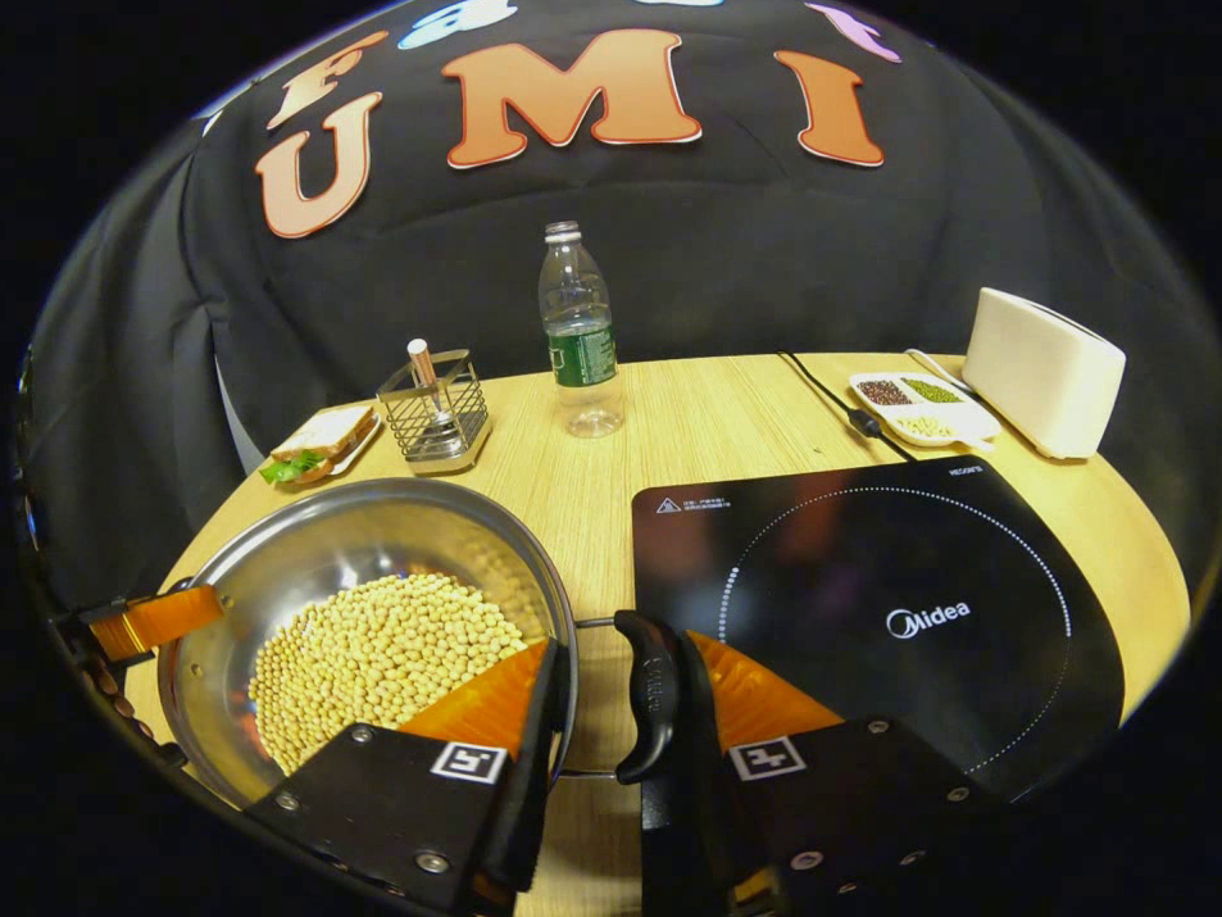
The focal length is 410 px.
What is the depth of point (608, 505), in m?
0.339
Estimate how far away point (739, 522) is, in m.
0.226
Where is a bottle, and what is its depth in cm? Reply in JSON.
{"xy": [573, 293], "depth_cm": 34.1}
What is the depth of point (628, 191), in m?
0.472
